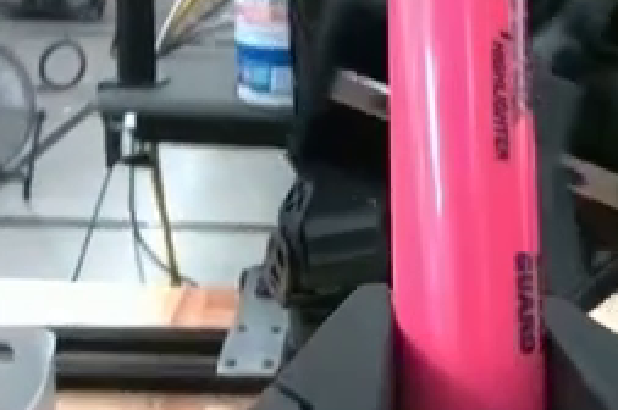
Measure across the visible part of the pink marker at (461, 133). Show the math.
Real size ≈ 1.7 cm
Opposite edges: (393, 135), (534, 132)
Size in pixels = √((534 - 393)² + (135 - 132)²) = 141 px
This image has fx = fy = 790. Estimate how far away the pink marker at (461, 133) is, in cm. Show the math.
Distance from the camera = focal length · real size / size in pixels = 790 · 1.7 / 141 = 9.5 cm
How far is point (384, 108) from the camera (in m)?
0.229
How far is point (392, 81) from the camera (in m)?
0.099
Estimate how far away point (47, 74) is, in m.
4.286
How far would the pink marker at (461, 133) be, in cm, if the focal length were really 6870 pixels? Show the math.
Distance from the camera = focal length · real size / size in pixels = 6870 · 1.7 / 141 = 82.8 cm
